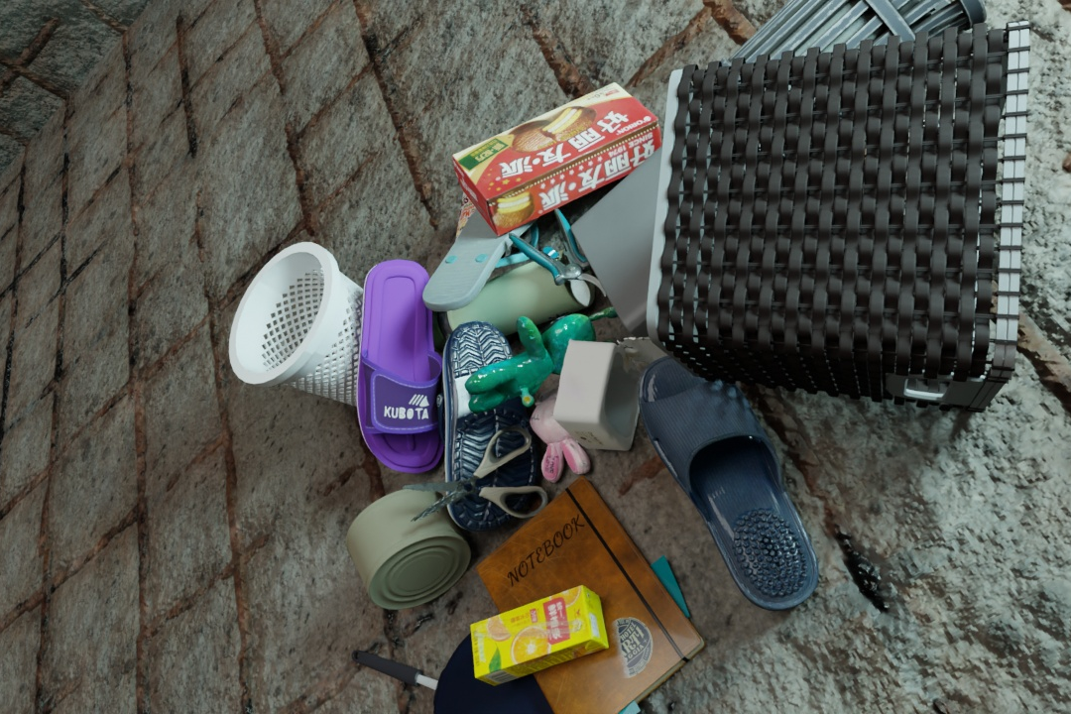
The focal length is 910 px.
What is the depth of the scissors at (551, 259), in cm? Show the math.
Opposite edges: (556, 208), (601, 290)
True span parallel to the image plane ≈ 10.8 cm
Span in the image = √((601 − 556)² + (290 − 208)²) = 94 px
Distance = focal length × true span ÷ span in the image = 910 × 10.8 ÷ 94 = 104.6 cm
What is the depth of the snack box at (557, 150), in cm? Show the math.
Opposite edges: (467, 202), (651, 112)
True span parallel to the image plane ≈ 25.3 cm
Span in the image = √((651 − 467)² + (202 − 112)²) = 205 px
Distance = focal length × true span ÷ span in the image = 910 × 25.3 ÷ 205 = 112.3 cm
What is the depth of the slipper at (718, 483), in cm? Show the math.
Opposite edges: (661, 357), (806, 599)
True span parallel to the image plane ≈ 25.7 cm
Span in the image = √((806 − 661)² + (599 − 357)²) = 282 px
Distance = focal length × true span ÷ span in the image = 910 × 25.7 ÷ 282 = 82.9 cm
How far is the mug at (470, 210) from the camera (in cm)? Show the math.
Opposite edges: (462, 197), (527, 230)
True span parallel to the image plane ≈ 9.8 cm
Span in the image = √((527 − 462)² + (230 − 197)²) = 73 px
Distance = focal length × true span ÷ span in the image = 910 × 9.8 ÷ 73 = 122.2 cm
